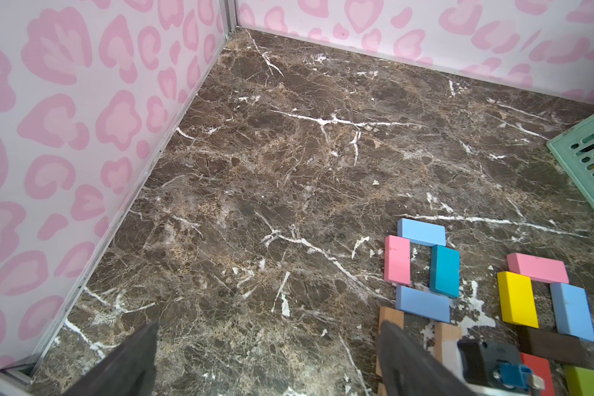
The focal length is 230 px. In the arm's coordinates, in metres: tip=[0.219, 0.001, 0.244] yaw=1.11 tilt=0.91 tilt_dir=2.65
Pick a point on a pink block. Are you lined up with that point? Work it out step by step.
Pink block: at (398, 245)
Spot straight below the gripper: (260, 324)
Offset right in the image ≈ 0.195 m
Offset up in the image ≈ 0.096 m
Image right, in the arm's axes = (cos(yaw), sin(yaw)) = (cos(1.11), sin(1.11)) = (0.445, 0.896)
Image up, in the arm's axes = (-sin(yaw), cos(yaw)) = (-0.896, 0.445)
Move = offset right * image right + offset up * image up = 0.195 * (0.445, 0.896) + 0.096 * (-0.896, 0.445) = (0.001, 0.217) m
Target = tip + move = (0.219, 0.001) + (0.001, 0.217) = (0.220, 0.218) m
Distance to move = sqrt(0.001^2 + 0.217^2) = 0.217 m
Lined up (within 0.02 m)? 0.217 >= 0.02, so no
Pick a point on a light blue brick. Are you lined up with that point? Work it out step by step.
Light blue brick: at (430, 305)
Spot straight below the gripper: (260, 324)
Offset right in the image ≈ 0.220 m
Offset up in the image ≈ 0.021 m
Image right, in the arm's axes = (cos(yaw), sin(yaw)) = (cos(1.11), sin(1.11)) = (0.445, 0.896)
Image up, in the arm's axes = (-sin(yaw), cos(yaw)) = (-0.896, 0.445)
Move = offset right * image right + offset up * image up = 0.220 * (0.445, 0.896) + 0.021 * (-0.896, 0.445) = (0.079, 0.206) m
Target = tip + move = (0.219, 0.001) + (0.079, 0.206) = (0.298, 0.207) m
Distance to move = sqrt(0.079^2 + 0.206^2) = 0.221 m
Lined up (within 0.02 m)? 0.221 >= 0.02, so no
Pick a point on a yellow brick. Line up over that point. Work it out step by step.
Yellow brick: at (515, 289)
Spot straight below the gripper: (260, 324)
Offset right in the image ≈ 0.336 m
Offset up in the image ≈ 0.038 m
Image right, in the arm's axes = (cos(yaw), sin(yaw)) = (cos(1.11), sin(1.11)) = (0.445, 0.896)
Image up, in the arm's axes = (-sin(yaw), cos(yaw)) = (-0.896, 0.445)
Move = offset right * image right + offset up * image up = 0.336 * (0.445, 0.896) + 0.038 * (-0.896, 0.445) = (0.115, 0.318) m
Target = tip + move = (0.219, 0.001) + (0.115, 0.318) = (0.334, 0.319) m
Distance to move = sqrt(0.115^2 + 0.318^2) = 0.338 m
Already lined up (within 0.02 m)? 0.338 >= 0.02, so no
